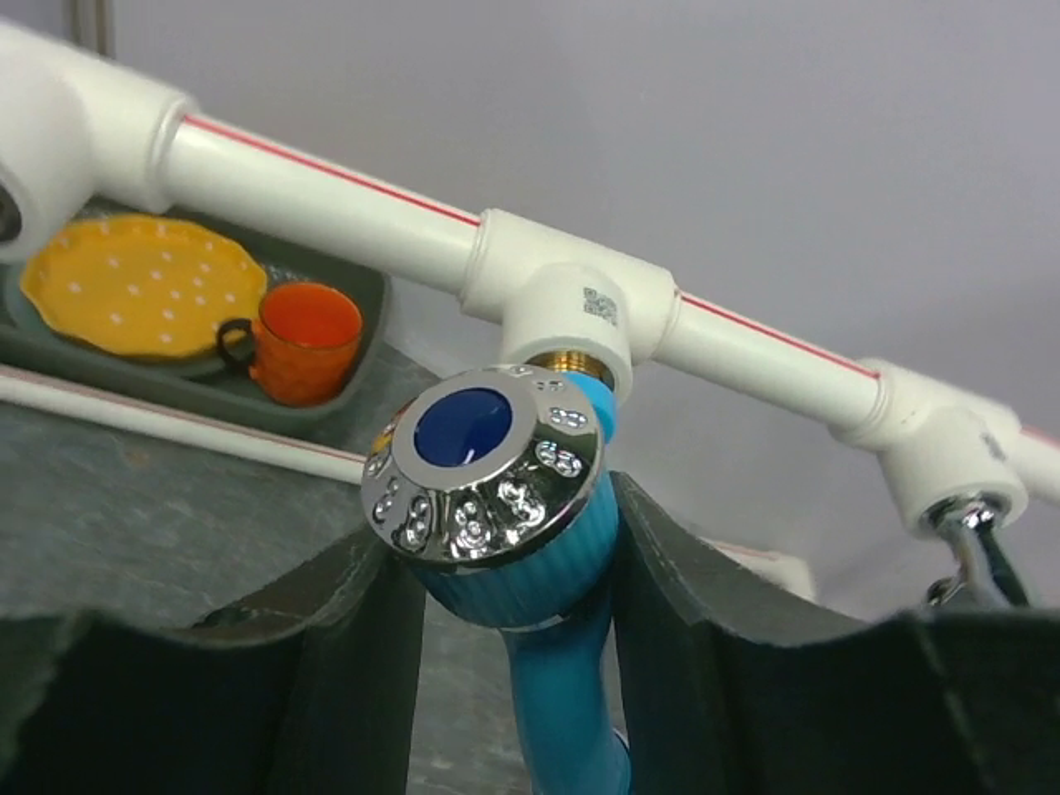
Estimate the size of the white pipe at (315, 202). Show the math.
True span ≈ 8.1 cm
Endpoints: (169, 153), (470, 255)
Span in the image = √((470 - 169)² + (255 - 153)²) = 318 px
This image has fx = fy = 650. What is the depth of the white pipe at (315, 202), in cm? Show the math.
Depth = focal length · true span / span in the image = 650 · 8.1 / 318 = 16.6 cm
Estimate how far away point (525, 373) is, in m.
0.106
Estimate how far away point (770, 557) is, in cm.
68.1
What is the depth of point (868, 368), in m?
0.229
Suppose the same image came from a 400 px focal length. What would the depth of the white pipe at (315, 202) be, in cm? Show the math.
Depth = focal length · true span / span in the image = 400 · 8.1 / 318 = 10.2 cm
